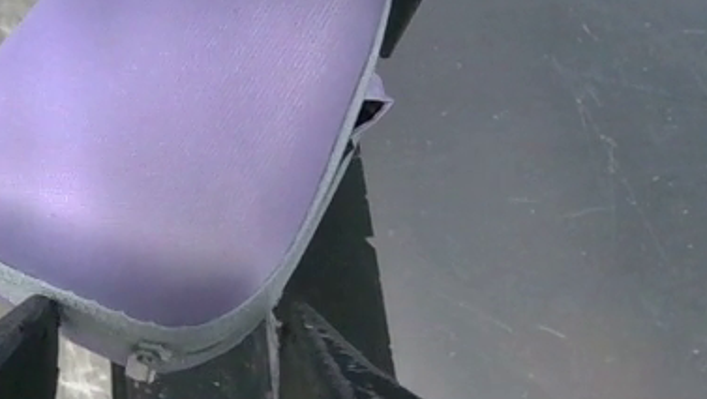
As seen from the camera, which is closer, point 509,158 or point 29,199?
point 29,199

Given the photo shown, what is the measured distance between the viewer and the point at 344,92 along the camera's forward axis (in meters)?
0.152

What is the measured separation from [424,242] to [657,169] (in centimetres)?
13.2

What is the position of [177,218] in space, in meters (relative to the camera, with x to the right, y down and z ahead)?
(-0.029, 0.003, 0.131)

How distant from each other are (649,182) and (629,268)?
4.9 centimetres

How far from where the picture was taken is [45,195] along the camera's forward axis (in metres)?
0.129

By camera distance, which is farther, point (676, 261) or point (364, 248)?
point (676, 261)

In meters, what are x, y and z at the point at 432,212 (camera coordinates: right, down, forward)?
(0.036, 0.007, 0.403)

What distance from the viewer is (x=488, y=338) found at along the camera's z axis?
387mm

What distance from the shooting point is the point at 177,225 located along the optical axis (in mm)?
131

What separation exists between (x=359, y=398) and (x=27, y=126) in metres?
0.076

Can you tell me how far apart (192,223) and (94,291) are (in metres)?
0.020

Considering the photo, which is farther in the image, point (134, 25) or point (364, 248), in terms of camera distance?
point (364, 248)

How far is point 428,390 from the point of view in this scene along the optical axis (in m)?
0.371

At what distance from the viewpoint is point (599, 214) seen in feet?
1.395

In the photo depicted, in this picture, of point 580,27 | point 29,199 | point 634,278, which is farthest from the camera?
point 580,27

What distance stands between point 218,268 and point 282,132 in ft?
0.086

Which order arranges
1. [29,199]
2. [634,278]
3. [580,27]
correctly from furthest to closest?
[580,27]
[634,278]
[29,199]

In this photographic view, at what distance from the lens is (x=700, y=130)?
1.504 feet

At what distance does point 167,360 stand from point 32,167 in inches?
1.67

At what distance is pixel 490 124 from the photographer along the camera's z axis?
1.407 ft

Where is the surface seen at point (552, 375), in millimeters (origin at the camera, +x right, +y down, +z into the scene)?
(88, 81, 389)

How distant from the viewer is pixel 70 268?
0.130 meters
